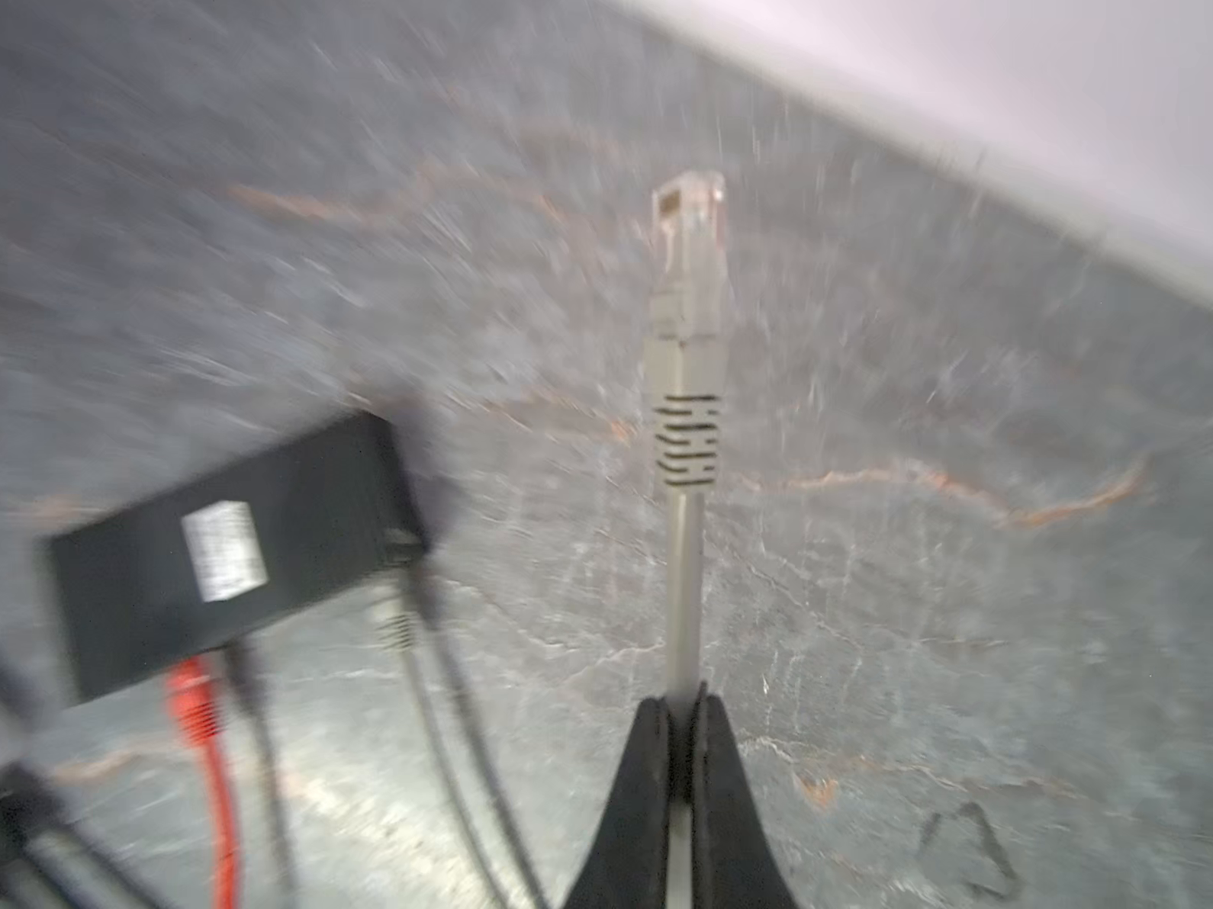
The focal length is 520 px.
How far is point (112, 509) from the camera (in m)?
0.251
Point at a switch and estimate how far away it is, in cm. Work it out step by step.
Location: (226, 557)
Edges: (199, 477), (262, 626)
Size in pixels = √((262 - 199)² + (626 - 477)²) = 162 px
True size ≈ 6.9 cm
Depth = focal length · true size / size in pixels = 520 · 6.9 / 162 = 22.1 cm
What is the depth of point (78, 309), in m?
0.266
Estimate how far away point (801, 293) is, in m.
0.283
